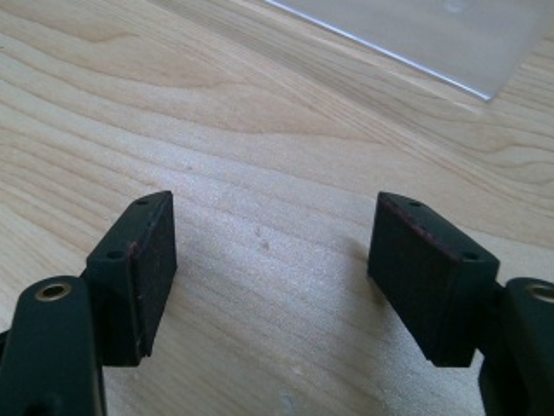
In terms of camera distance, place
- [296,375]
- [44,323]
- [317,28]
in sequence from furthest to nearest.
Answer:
1. [317,28]
2. [296,375]
3. [44,323]

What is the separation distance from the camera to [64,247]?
10.8 centimetres

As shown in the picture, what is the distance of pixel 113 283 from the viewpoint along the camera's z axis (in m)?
0.062

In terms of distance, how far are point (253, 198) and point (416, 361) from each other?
0.213 ft

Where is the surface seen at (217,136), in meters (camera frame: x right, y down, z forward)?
(-0.022, -0.026, 0.133)

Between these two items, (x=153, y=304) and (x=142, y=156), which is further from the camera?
(x=142, y=156)

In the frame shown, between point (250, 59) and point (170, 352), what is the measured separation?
11.6cm

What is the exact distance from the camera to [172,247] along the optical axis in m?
0.102

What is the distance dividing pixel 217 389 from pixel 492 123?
0.436ft

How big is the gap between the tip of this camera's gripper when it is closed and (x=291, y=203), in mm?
14

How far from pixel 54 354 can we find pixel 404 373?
85 millimetres

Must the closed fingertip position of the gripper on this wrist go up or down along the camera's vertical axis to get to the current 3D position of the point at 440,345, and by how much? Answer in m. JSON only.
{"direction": "down", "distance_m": 0.020}

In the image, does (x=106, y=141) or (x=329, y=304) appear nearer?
(x=329, y=304)

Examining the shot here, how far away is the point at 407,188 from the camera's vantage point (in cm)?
12.9

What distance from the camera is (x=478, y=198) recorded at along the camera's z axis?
13.0cm

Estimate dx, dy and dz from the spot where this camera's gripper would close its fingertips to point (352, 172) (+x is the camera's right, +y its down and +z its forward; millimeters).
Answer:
(27, -18, 18)

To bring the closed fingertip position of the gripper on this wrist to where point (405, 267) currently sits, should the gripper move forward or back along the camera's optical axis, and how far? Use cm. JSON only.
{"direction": "back", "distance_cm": 2.8}

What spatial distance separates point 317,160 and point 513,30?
0.366 ft

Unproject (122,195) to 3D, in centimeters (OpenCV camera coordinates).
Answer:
(-5.0, -0.4, 11.8)

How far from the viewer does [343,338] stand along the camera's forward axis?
0.339ft

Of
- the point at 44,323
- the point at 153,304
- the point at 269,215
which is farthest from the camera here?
the point at 269,215

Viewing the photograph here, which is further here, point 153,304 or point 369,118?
point 369,118

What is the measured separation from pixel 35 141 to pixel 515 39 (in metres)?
0.196

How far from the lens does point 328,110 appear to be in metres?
0.144

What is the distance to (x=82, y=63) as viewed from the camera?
0.146 m

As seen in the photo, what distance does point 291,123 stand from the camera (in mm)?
139

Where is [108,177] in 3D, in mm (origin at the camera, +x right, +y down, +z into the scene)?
(-56, -10, 121)
